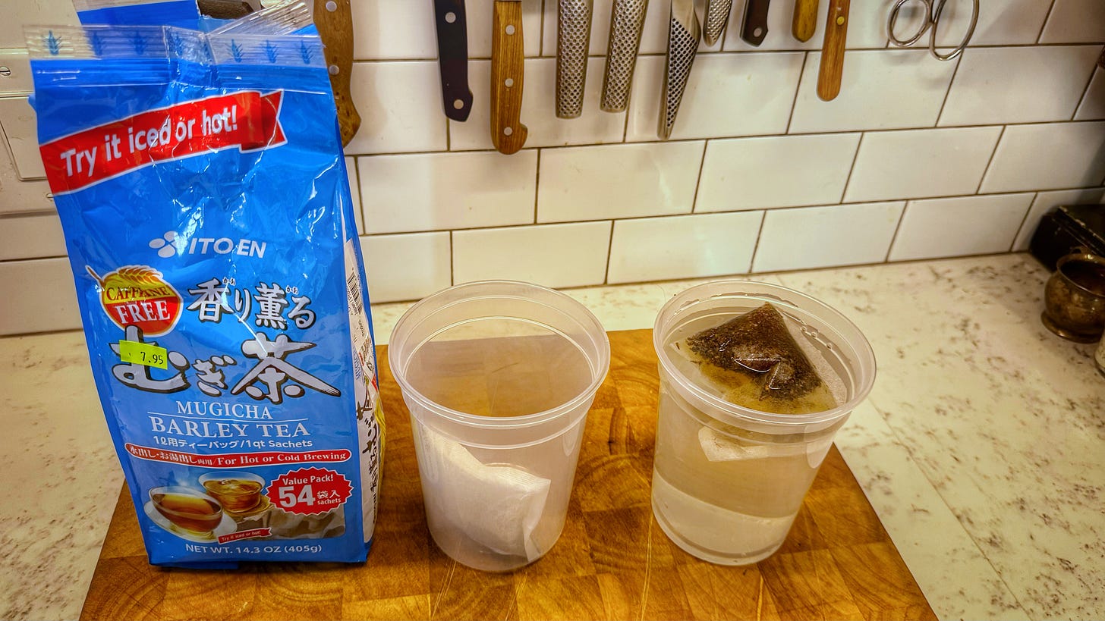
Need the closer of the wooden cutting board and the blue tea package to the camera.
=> blue tea package
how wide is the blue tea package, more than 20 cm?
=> No
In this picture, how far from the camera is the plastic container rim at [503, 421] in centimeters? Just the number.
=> 54.7
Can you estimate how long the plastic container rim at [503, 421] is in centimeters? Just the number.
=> 11.9
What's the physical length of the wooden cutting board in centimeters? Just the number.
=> 46.3
